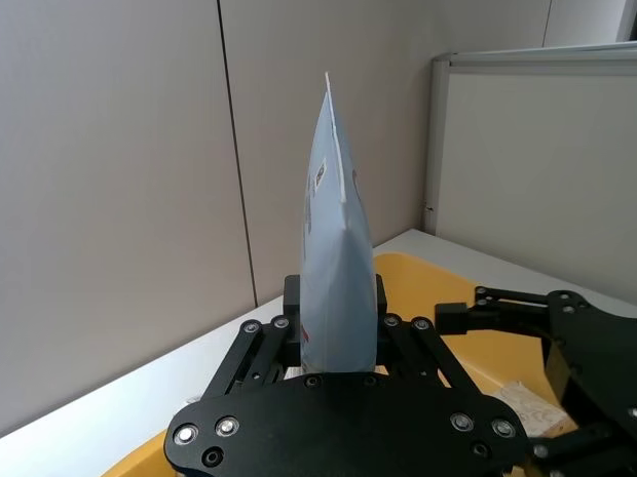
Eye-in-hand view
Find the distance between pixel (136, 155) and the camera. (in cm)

That's 46.0cm.

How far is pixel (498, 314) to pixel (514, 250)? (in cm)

Estimated: 65.1cm.

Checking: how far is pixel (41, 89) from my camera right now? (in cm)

I'd say 37.7cm.

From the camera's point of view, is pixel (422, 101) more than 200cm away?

no

